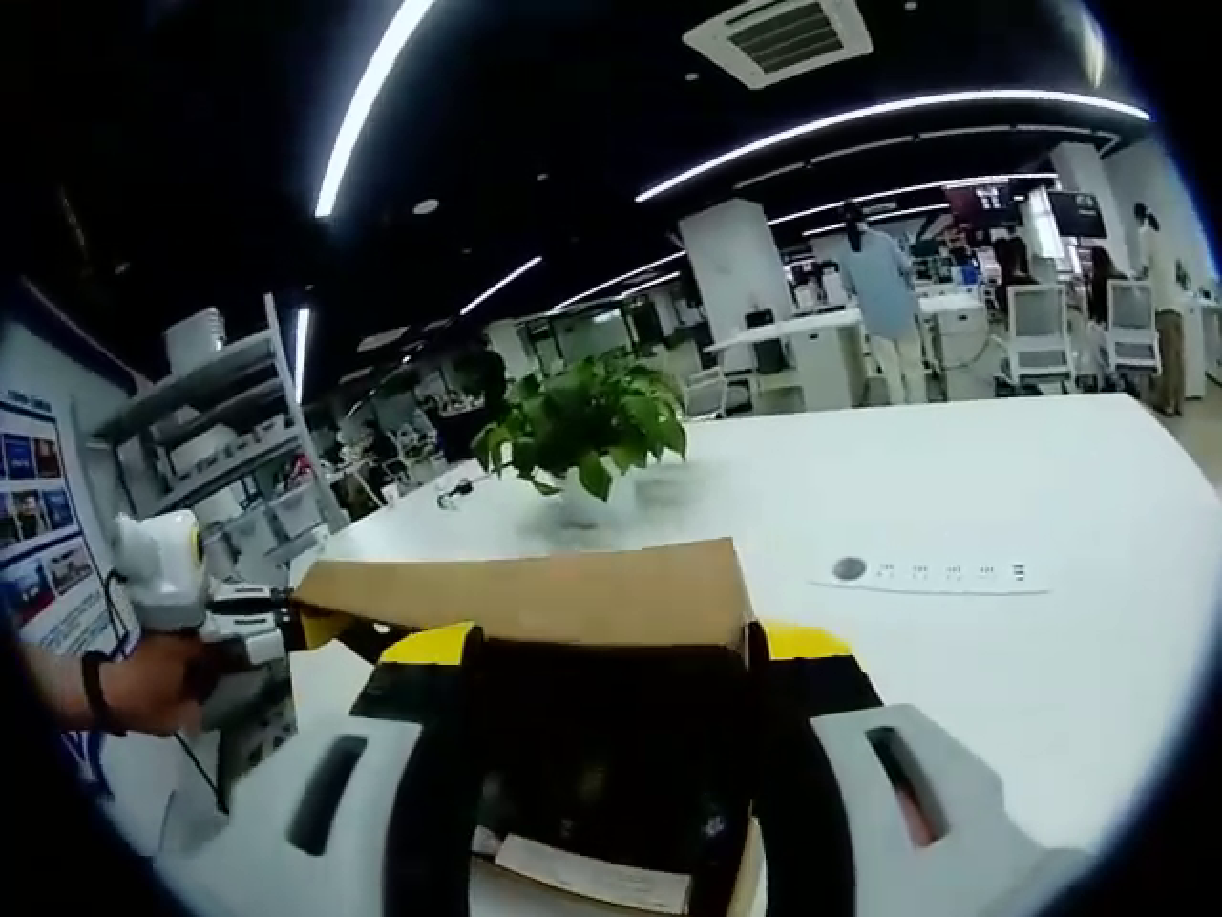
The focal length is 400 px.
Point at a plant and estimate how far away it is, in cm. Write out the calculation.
Pixel: (613, 409)
Opposite edges: (482, 464), (681, 402)
Apparent size = √((681 − 482)² + (464 − 402)²) = 208 px
Real size ≈ 35.5 cm
Depth = focal length × real size / apparent size = 400 × 35.5 / 208 = 68.3 cm
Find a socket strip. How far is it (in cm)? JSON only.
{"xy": [944, 577], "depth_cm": 30.4}
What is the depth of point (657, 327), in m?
5.495
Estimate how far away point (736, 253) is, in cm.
461.2
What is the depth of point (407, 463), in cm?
484.1
